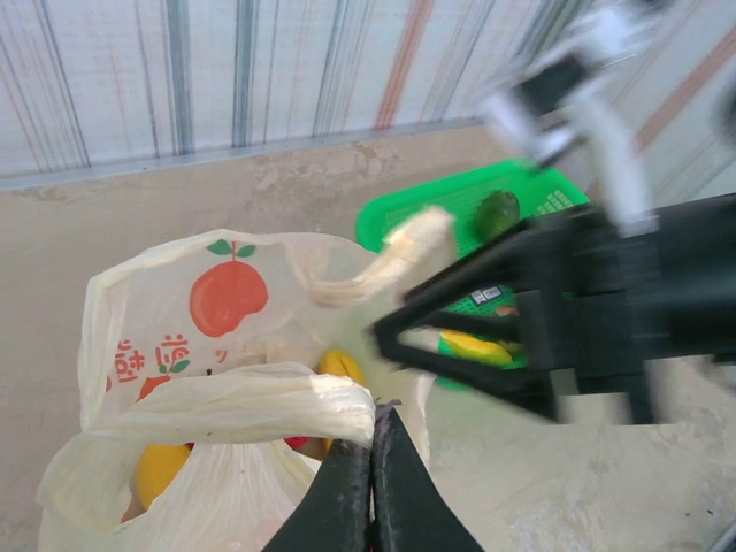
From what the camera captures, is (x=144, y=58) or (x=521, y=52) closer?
(x=144, y=58)

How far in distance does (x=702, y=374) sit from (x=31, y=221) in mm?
906

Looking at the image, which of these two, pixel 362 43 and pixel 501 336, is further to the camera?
pixel 362 43

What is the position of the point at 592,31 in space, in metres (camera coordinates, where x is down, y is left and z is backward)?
(-0.077, -0.074, -0.142)

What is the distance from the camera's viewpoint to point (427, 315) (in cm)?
18.0

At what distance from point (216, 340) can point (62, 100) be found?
394 mm

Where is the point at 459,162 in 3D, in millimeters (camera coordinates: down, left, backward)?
(-195, -170, -793)

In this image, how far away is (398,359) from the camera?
0.612ft

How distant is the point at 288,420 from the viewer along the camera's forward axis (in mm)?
93

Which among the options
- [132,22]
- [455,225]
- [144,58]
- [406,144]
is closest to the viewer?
[132,22]

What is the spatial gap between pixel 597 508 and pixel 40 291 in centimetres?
63.8

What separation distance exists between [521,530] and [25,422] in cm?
47.9

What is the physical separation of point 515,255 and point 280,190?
52.9 cm

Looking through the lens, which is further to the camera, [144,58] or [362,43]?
[362,43]

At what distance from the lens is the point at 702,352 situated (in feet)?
0.511

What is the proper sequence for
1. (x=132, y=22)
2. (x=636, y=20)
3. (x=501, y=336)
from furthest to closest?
1. (x=132, y=22)
2. (x=501, y=336)
3. (x=636, y=20)

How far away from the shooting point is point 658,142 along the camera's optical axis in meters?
0.720

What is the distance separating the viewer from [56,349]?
434 mm

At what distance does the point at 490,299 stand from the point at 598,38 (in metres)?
0.492

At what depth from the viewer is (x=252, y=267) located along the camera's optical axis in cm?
31.7

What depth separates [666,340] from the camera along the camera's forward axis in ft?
0.499

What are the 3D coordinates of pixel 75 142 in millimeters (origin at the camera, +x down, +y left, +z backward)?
(-167, 367, -565)

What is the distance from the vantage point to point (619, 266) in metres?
0.142
